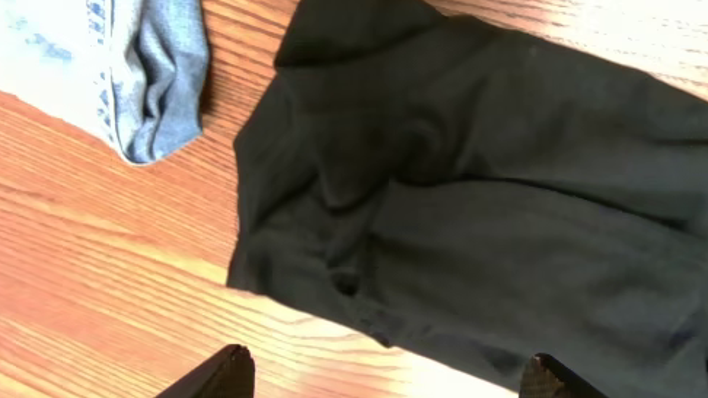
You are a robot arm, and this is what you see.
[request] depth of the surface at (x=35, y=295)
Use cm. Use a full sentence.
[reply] The range from the camera to the surface at (x=35, y=295) is 36.4 cm.
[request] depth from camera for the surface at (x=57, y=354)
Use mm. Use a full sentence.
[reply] Measured from the camera, the surface at (x=57, y=354) is 387 mm away.
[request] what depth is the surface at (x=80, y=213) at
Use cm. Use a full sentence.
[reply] The distance from the camera to the surface at (x=80, y=213) is 32.2 cm.
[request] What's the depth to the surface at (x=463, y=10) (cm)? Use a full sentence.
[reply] In this image, the depth of the surface at (x=463, y=10) is roughly 21.4 cm.
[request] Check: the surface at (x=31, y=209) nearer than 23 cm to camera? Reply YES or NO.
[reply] NO.
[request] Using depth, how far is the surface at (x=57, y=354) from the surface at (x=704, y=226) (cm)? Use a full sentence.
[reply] distance from the surface at (x=57, y=354) to the surface at (x=704, y=226) is roughly 45.2 cm
